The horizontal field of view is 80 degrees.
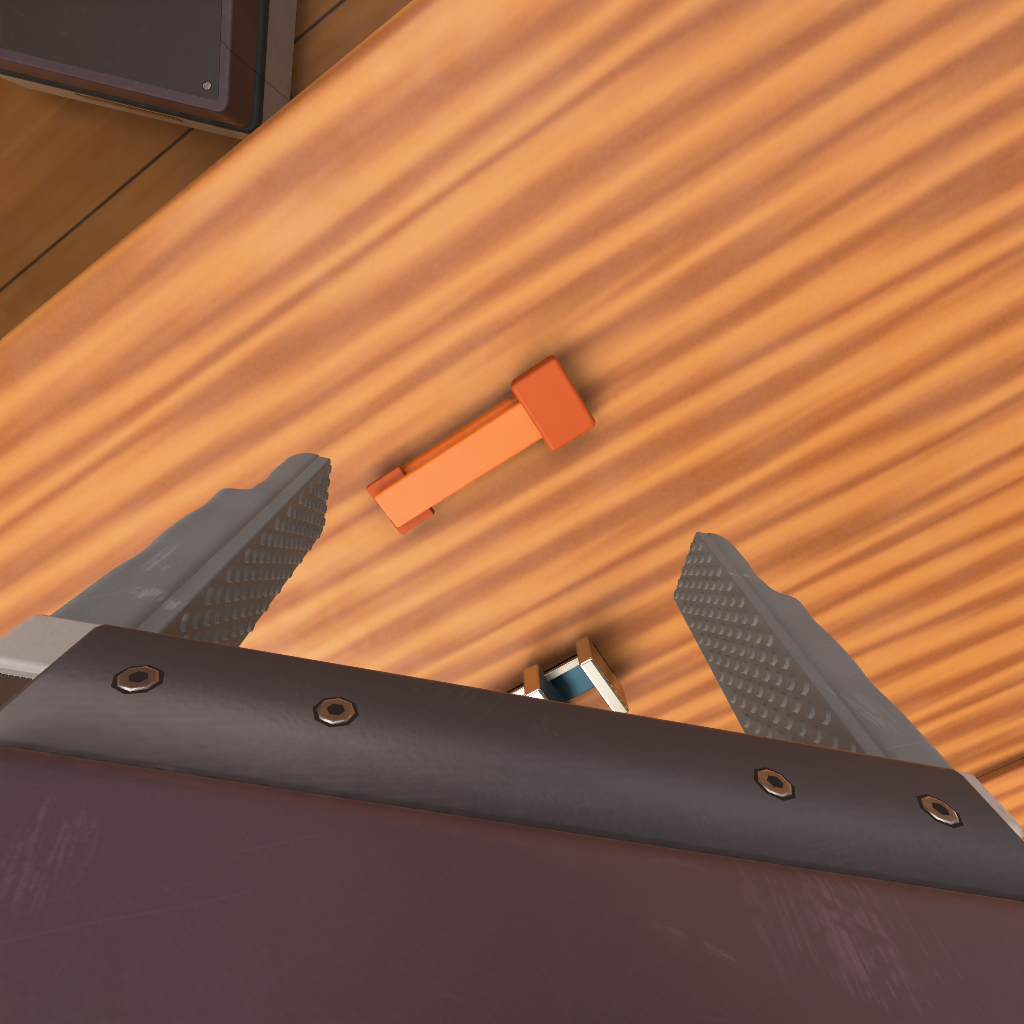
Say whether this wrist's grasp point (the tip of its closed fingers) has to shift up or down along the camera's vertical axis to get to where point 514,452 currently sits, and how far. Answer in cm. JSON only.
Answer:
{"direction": "up", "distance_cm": 4.0}

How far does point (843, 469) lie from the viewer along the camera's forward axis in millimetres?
370

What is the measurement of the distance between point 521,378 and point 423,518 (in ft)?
0.335

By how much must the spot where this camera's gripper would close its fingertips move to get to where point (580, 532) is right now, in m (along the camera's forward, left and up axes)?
(0.198, -0.044, -0.007)

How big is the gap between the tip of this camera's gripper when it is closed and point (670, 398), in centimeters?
20.5

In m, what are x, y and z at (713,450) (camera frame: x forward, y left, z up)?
(0.365, -0.121, 0.037)

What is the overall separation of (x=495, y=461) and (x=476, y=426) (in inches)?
0.93

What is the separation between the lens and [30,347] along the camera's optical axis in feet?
1.117

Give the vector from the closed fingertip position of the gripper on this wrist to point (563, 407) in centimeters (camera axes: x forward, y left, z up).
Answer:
(14.9, -2.9, 6.3)

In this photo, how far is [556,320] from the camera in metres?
0.338

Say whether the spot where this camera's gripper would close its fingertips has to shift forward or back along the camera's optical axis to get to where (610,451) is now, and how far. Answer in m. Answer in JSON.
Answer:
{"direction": "forward", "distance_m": 0.179}

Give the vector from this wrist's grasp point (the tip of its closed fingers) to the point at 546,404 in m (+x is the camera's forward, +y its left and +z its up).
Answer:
(0.149, -0.020, 0.065)

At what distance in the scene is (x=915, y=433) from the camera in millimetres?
362

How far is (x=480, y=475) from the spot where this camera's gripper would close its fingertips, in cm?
16.8

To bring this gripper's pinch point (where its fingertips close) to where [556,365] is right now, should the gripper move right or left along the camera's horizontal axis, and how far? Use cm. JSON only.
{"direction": "right", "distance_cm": 2.5}

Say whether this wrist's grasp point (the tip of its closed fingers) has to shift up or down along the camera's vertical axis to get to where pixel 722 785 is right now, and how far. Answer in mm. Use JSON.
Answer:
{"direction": "down", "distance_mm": 25}

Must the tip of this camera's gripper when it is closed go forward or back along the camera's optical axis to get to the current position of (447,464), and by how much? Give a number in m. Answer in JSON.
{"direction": "forward", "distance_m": 0.162}

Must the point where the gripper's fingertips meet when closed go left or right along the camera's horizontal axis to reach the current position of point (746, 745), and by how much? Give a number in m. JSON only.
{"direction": "right", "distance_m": 0.030}

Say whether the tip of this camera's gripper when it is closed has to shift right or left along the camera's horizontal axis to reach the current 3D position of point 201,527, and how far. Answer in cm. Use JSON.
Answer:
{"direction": "left", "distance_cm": 6.0}

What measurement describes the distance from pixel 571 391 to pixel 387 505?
125mm
